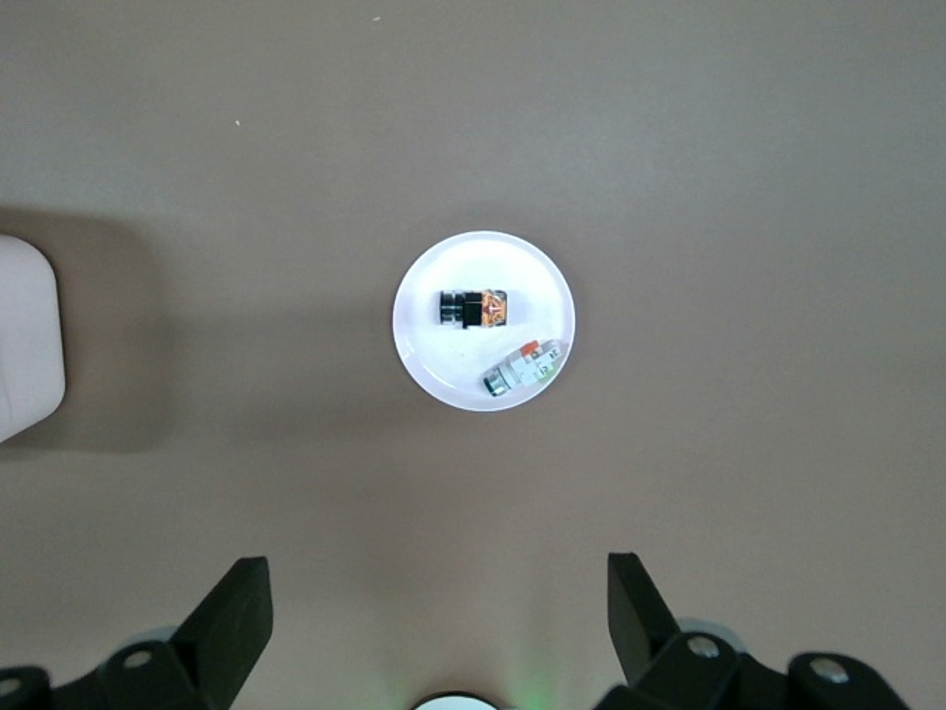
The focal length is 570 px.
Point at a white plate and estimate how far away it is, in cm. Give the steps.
Location: (445, 369)
Edge pixels: (392, 321), (575, 321)
Size in the image = 575 - 392 = 183 px
True size ≈ 18.8 cm
Distance from the camera = focal length · true size / size in the image = 570 · 18.8 / 183 = 58.6 cm
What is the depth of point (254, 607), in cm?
14.0
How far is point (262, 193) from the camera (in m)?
0.572
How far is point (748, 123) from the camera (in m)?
0.551
